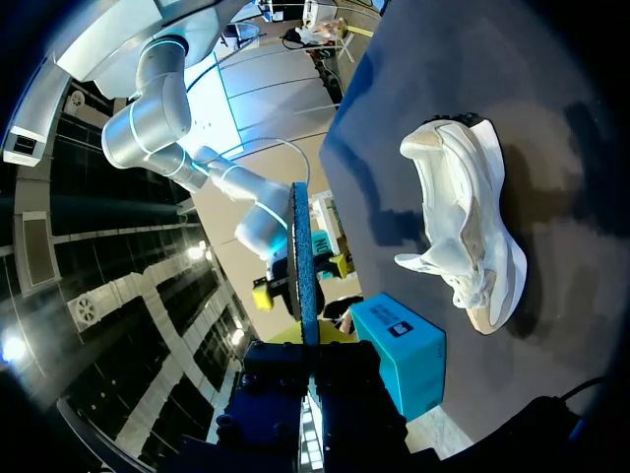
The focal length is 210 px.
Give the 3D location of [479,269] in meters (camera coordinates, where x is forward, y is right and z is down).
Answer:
(0.157, 0.167, 0.028)

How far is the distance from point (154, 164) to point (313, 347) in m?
0.509

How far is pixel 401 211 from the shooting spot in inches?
17.70

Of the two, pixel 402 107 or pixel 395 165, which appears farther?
pixel 395 165

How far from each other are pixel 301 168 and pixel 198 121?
114.6cm

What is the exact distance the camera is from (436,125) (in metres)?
0.162

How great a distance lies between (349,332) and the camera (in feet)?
6.147

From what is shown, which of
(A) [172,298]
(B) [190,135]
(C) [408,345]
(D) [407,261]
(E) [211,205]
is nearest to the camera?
(D) [407,261]

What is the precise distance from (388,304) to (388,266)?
12.9 centimetres

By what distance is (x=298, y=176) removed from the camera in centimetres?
208.8

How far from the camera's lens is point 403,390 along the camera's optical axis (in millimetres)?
366

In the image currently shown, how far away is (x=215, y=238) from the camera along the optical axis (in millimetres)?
2112

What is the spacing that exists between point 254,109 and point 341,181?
5.832 ft

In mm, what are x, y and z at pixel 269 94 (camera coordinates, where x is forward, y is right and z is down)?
(1883, -495, -1663)

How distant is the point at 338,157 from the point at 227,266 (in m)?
1.965

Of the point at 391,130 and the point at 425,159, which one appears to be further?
the point at 391,130

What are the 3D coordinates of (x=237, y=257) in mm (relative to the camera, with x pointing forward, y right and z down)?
(2244, -853, 182)

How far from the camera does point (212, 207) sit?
78.59 inches

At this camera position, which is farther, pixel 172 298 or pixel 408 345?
pixel 172 298

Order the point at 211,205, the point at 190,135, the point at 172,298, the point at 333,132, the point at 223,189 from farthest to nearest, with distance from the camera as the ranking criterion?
the point at 172,298 → the point at 211,205 → the point at 190,135 → the point at 333,132 → the point at 223,189

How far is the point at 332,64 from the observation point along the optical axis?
1740 mm

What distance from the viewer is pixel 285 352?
7.9 centimetres

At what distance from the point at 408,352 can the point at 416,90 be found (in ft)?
1.662
